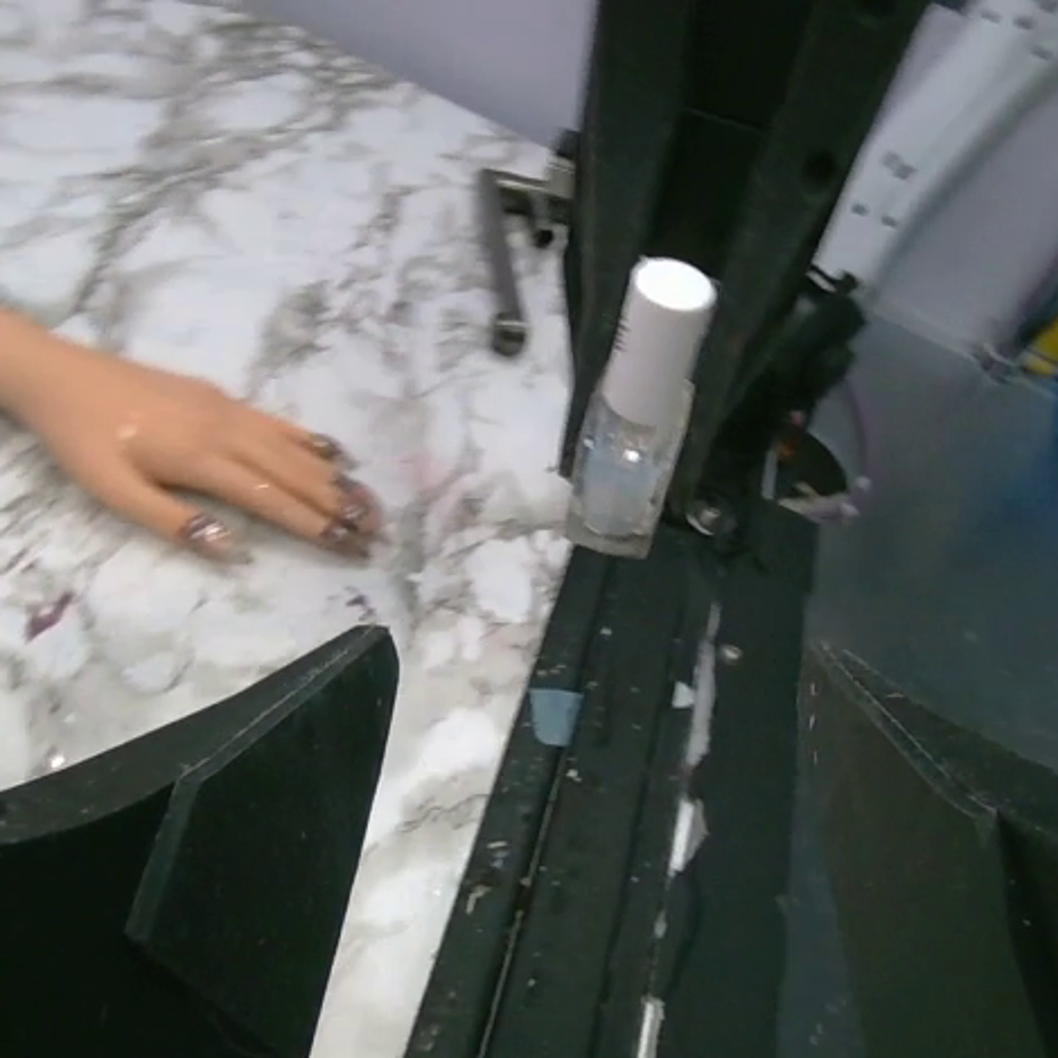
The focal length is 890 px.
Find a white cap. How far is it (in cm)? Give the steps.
Pixel: (668, 298)
Endpoints: (629, 418), (682, 262)
Apparent size = √((682 - 629)² + (418 - 262)²) = 165 px
Actual size ≈ 3.2 cm
Depth = focal length · actual size / apparent size = 890 · 3.2 / 165 = 17.3 cm
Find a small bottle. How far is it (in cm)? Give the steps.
Pixel: (637, 416)
Endpoints: (596, 393), (687, 421)
Apparent size = √((687 - 596)² + (421 - 393)²) = 95 px
Actual size ≈ 2.0 cm
Depth = focal length · actual size / apparent size = 890 · 2.0 / 95 = 18.7 cm
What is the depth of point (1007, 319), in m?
0.82
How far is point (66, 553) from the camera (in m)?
0.40
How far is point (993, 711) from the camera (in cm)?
56.3
